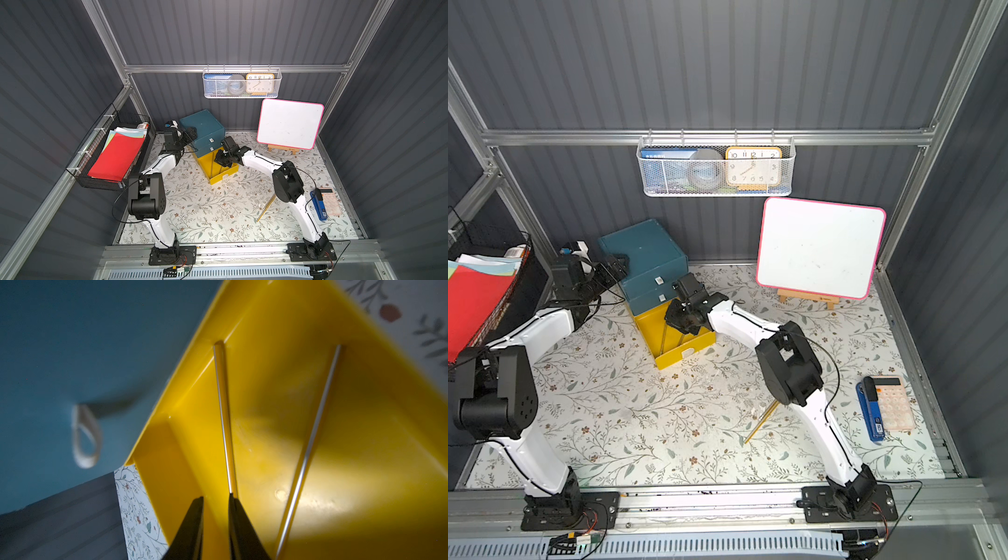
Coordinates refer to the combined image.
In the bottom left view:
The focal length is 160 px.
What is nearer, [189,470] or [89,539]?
[189,470]

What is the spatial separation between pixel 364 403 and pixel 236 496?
12.2 centimetres

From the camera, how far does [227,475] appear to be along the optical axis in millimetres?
157

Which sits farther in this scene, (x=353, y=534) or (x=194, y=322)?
(x=353, y=534)

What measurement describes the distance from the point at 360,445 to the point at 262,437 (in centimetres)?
6.0

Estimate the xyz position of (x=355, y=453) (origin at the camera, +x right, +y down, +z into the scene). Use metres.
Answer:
(0.084, 0.020, 0.095)

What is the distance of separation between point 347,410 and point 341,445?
0.021 meters

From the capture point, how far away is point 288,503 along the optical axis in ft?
0.408

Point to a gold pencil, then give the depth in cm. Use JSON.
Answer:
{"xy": [224, 425], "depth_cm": 14.8}

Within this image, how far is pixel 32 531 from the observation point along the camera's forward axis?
0.353 m

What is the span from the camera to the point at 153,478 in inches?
6.26

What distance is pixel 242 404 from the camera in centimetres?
13.5

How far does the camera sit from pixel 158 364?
0.224ft

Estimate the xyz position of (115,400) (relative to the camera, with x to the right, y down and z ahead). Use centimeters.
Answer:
(-4.7, -0.7, 7.2)

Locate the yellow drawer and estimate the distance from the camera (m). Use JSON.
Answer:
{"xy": [363, 462], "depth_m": 0.093}

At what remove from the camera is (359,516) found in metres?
0.098

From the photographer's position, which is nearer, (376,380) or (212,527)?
(376,380)

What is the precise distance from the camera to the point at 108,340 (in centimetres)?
4.9

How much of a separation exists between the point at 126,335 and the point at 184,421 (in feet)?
0.462
